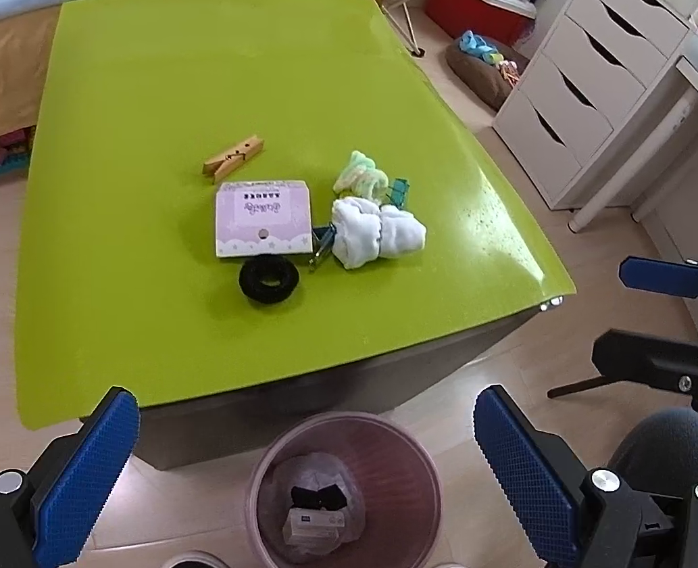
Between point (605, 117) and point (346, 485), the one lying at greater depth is point (605, 117).
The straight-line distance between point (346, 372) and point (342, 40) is 432 mm.
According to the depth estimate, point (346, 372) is 285 mm from the camera.
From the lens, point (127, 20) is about 394 mm away.
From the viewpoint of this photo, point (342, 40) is 484 mm away.
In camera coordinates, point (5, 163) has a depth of 639 mm.
